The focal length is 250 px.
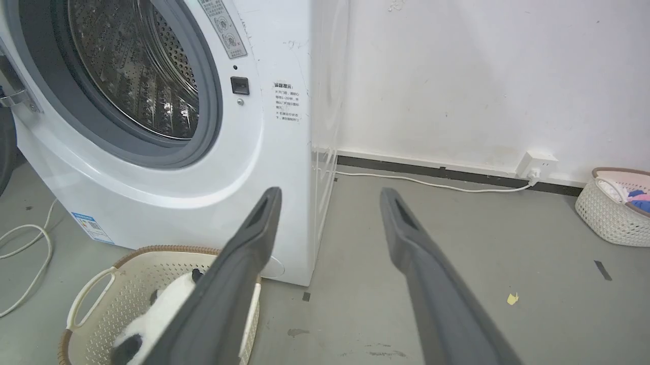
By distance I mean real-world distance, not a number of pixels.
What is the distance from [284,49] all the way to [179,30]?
13.5 centimetres

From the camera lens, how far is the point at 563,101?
720 millimetres

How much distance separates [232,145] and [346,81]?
528 mm

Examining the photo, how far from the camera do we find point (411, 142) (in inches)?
34.57

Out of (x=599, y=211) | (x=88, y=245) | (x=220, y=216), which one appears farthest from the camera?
(x=599, y=211)

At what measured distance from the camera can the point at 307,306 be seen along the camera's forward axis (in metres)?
0.571

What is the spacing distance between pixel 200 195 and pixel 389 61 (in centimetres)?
63.7

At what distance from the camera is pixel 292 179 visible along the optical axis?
1.234 ft

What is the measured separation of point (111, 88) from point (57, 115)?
0.390 feet

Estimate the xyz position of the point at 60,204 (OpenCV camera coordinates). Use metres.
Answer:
(-0.851, 0.086, 0.765)

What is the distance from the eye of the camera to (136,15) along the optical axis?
0.571 meters

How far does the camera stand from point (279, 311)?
1.842ft

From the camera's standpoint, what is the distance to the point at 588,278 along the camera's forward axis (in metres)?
0.639

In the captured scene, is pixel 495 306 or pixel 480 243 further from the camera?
pixel 480 243

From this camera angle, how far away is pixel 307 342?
51.3 centimetres

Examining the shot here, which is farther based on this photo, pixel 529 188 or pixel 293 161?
pixel 529 188

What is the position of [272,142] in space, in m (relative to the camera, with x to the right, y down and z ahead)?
(-0.070, -0.050, 0.342)

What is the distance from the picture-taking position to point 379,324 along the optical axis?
54.8 cm

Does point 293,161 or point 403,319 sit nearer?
point 293,161

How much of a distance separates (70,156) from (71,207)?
175 mm

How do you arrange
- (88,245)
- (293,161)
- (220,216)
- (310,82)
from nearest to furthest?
1. (310,82)
2. (293,161)
3. (220,216)
4. (88,245)

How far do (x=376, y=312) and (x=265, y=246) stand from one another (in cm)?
57.9

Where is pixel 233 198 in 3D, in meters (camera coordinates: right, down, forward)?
(-0.156, 0.035, 0.429)
